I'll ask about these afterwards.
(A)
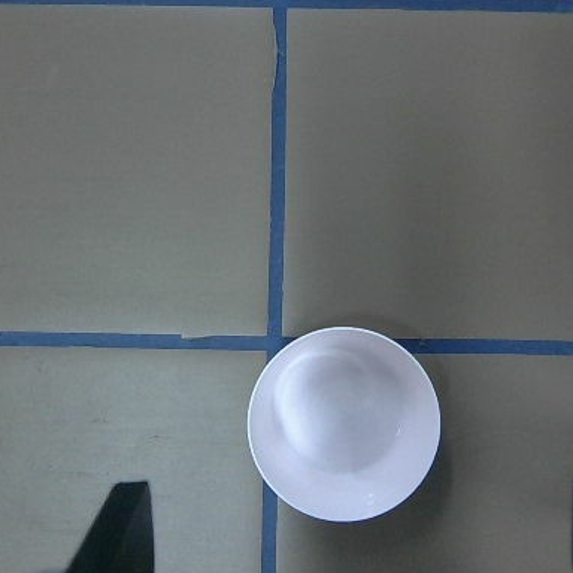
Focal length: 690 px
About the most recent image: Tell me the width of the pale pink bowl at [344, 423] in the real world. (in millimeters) 121 millimeters
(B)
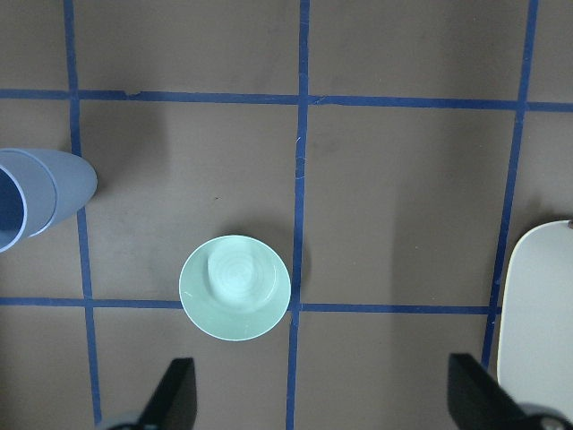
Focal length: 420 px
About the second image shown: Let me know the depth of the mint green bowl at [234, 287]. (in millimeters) 485 millimeters
